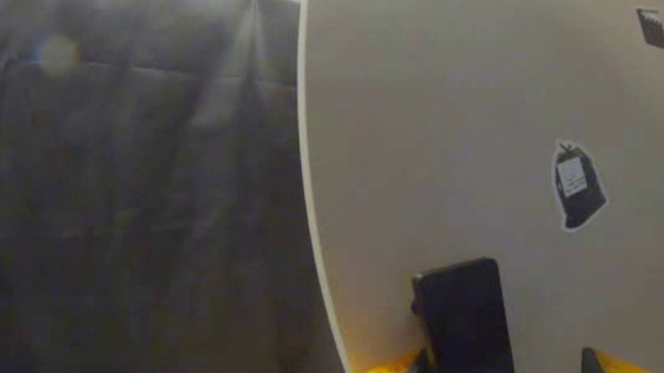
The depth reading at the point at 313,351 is 101.8 cm.
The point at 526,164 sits 16.0 cm from the camera.
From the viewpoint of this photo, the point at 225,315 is 92.3 cm away.
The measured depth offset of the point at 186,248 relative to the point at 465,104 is 74.1 cm.
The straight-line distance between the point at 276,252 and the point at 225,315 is 22.6 cm.
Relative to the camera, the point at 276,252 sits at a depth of 101.9 cm.
